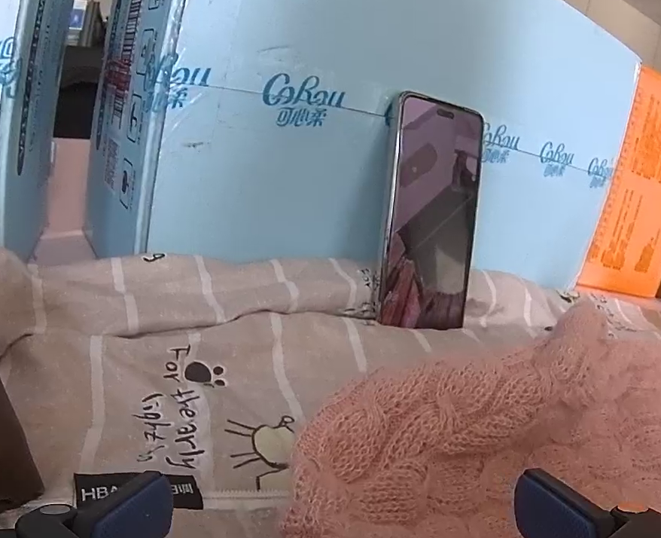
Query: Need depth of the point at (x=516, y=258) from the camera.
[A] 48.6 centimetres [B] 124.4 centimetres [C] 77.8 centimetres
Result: [A]
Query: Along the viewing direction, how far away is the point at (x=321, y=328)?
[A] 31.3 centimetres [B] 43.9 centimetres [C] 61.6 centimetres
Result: [A]
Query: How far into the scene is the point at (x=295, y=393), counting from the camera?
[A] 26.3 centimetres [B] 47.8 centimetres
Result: [A]
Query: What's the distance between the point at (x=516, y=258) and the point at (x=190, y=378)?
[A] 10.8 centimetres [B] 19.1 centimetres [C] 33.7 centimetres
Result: [C]
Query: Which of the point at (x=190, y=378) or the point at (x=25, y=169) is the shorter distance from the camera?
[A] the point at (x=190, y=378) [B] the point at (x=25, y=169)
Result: [A]
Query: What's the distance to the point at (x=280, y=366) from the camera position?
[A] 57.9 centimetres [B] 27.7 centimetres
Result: [B]
